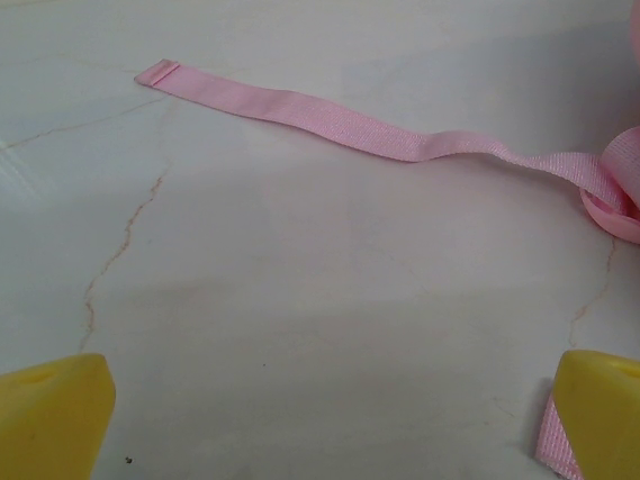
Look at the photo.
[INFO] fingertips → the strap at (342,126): 158 millimeters
